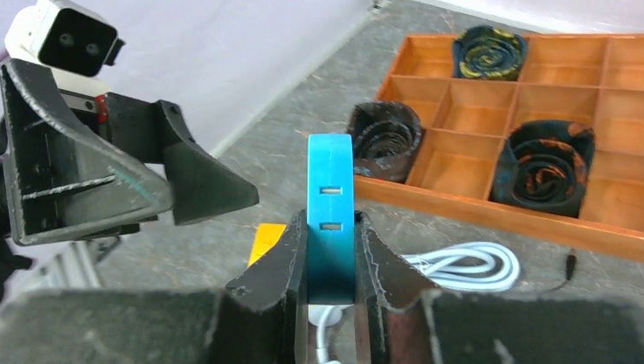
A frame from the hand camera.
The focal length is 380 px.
Query: Let me know the depth of point 56,23. Give it in centimetres. Just the number.
Result: 24.5
Query: Looking at this photo, what's the depth of point 127,123? Give it in centimetres. Just the number.
Result: 27.6
Query: Let me know the depth of point 284,76. Give it in centimetres. Just the number.
Result: 74.1
Query: Estimate how far from the lens point 108,149 is. Give it in centimetres. Just the number.
Result: 19.8
Query: Which is farther out, point 45,39 or point 165,222?
Result: point 165,222
Query: How much is the distance from point 45,39 to point 127,123? Give it in centimetres. Just the number.
Result: 6.8
Query: How much distance lies between point 283,98 and point 56,23, point to point? Give it in centimetres. Just the number.
Result: 42.7
Query: How far would I have to move to get from point 165,222 to point 108,149 in a straight line? Give it in centimetres. Just the number.
Result: 42.6
